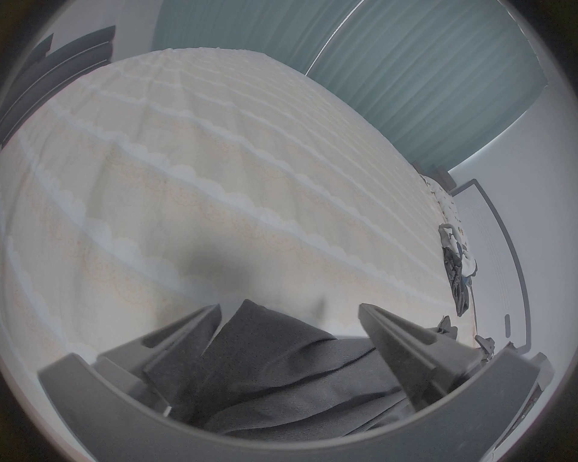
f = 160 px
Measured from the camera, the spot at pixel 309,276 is 14 cm away.
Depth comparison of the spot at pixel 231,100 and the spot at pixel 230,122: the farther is the spot at pixel 231,100.
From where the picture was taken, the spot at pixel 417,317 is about 20 cm away.
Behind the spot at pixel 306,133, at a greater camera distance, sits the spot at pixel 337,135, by 8 cm.
